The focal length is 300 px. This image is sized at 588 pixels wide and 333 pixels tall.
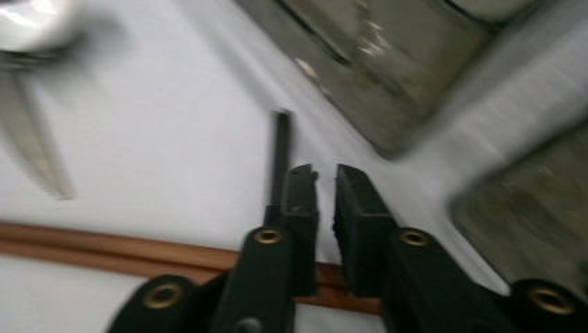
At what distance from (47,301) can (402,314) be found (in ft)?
0.429

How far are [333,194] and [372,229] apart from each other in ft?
0.141

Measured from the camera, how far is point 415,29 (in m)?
0.082

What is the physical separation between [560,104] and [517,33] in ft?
0.296

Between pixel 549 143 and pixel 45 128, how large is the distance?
0.200m

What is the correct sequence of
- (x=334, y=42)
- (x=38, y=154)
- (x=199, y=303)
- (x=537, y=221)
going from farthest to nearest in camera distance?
(x=38, y=154)
(x=334, y=42)
(x=537, y=221)
(x=199, y=303)

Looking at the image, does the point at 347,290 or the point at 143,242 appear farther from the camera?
the point at 143,242

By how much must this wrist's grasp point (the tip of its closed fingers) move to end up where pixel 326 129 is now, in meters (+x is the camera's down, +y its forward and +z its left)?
(-0.026, 0.031, -0.007)

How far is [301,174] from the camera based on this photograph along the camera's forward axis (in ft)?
0.327

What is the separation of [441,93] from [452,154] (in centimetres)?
5.3

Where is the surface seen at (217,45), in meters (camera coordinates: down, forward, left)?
(-0.068, 0.166, 0.042)

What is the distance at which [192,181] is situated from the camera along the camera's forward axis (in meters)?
0.134

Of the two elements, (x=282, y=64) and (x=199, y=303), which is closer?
(x=199, y=303)

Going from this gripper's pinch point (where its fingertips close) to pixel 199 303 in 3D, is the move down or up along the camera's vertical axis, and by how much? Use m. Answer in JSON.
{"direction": "down", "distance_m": 0.018}

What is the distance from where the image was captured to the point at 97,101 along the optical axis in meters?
0.152

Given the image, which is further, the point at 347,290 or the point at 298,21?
the point at 298,21

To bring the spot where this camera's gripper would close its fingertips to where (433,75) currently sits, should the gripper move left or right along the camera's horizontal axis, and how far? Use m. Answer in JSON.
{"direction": "right", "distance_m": 0.033}

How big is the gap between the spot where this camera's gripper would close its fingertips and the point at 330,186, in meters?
0.013

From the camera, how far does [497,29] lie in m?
0.071

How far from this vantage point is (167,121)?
0.147 m

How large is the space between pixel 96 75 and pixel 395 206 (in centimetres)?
16.5

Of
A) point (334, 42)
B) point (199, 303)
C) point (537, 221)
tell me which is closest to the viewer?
point (199, 303)

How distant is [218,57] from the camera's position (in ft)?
0.533

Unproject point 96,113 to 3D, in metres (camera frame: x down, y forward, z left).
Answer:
(-0.027, 0.149, 0.098)

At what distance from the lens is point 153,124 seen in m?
0.146

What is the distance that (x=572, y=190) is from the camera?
74 mm

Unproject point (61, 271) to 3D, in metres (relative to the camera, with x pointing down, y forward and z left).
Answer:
(0.042, 0.120, 0.093)
